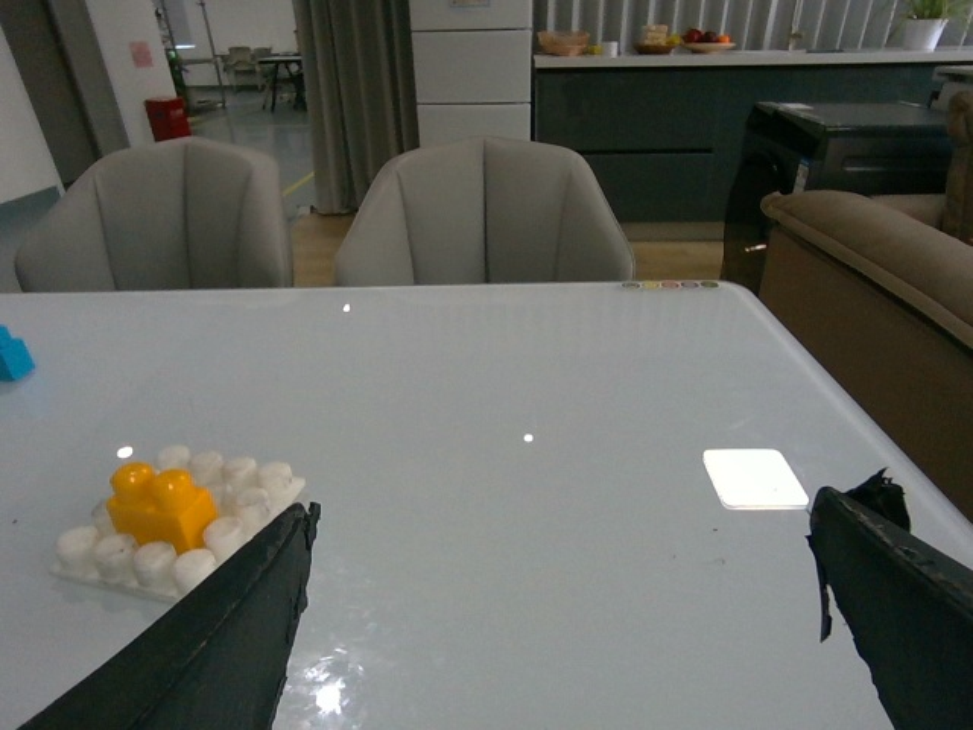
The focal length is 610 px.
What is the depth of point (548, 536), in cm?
45.5
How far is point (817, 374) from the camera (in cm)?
65.5
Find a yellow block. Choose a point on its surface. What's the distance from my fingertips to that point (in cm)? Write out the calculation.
Where the fingertips would meet: pixel (534, 508), depth ≈ 10.0 cm
Yellow block: pixel (154, 505), depth ≈ 40.7 cm
Ahead = object depth - fingertip depth = 40.7 - 10.0 = 30.7 cm
Right of the fingertips ≈ -23.3 cm
Down from the fingertips ≈ 6.8 cm
Total distance = √(ahead² + right² + down²) = √(30.7² + (-23.3)² + 6.8²) = 39.1 cm
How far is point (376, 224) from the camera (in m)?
0.98
